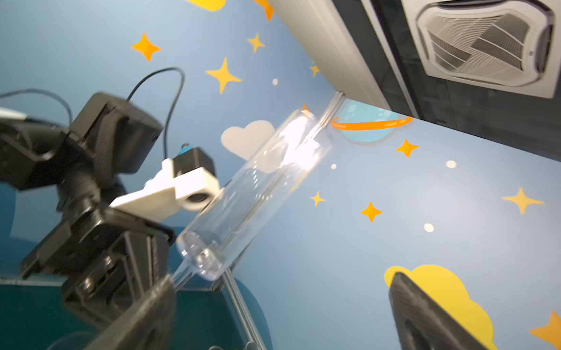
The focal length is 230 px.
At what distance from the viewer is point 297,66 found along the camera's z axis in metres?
0.805

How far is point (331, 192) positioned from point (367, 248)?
0.714 ft

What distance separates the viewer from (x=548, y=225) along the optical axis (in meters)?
0.493

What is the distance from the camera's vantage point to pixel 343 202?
2.659 feet

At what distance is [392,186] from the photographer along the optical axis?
0.721m

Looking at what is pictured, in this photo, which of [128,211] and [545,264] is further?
[545,264]

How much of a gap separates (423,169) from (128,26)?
2.816 feet

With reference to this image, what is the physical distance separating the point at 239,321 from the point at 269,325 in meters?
0.122

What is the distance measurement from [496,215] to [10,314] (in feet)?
3.657

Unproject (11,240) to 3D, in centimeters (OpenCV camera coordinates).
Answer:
(-67.7, 15.3, 58.1)

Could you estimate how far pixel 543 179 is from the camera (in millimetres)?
517

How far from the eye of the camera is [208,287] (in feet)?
3.249

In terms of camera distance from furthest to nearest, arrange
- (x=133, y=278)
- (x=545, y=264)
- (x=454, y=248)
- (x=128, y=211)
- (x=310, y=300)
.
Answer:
(x=310, y=300)
(x=454, y=248)
(x=545, y=264)
(x=128, y=211)
(x=133, y=278)

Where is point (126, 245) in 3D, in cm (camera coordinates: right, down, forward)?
(-12.6, 5.2, 19.0)

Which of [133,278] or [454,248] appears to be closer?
[133,278]

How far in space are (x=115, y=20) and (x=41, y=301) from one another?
0.657 m

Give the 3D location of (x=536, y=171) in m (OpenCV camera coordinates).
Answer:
(0.581, -0.009, 0.528)

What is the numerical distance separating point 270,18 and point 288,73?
176mm

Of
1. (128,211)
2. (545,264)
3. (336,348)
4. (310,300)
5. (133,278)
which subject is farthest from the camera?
(310,300)

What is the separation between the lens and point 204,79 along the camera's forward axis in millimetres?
654

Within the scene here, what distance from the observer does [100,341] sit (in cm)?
6.5

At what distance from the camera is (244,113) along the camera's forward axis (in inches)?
30.37

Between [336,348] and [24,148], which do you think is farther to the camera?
[336,348]
